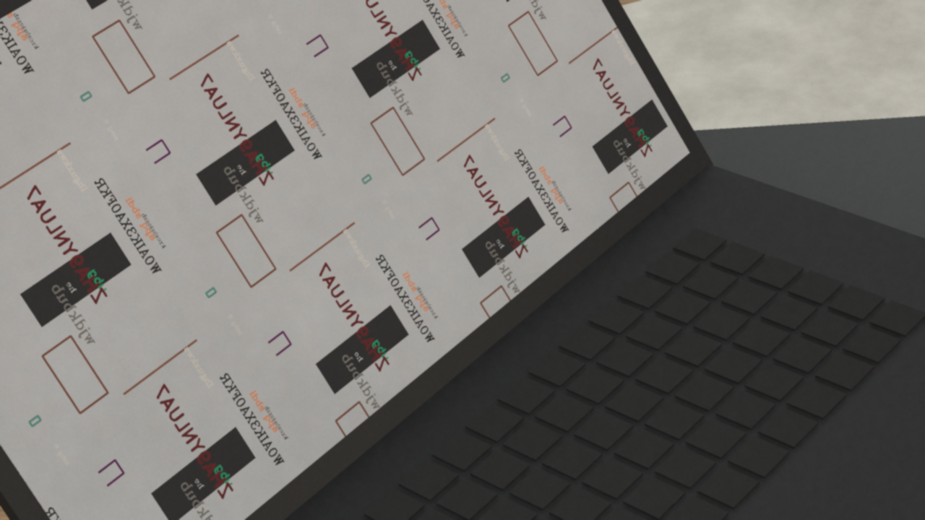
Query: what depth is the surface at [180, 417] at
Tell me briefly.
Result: Somewhere near 749 mm.
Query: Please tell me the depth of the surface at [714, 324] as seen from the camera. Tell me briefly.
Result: It's 823 mm away.
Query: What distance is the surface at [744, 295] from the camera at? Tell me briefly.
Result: 835 mm, roughly.
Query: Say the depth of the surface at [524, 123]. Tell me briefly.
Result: The camera is 860 mm from the surface at [524, 123].
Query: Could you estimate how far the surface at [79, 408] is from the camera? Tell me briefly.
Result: Close to 728 mm.
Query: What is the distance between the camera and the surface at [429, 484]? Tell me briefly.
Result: 770 mm, roughly.
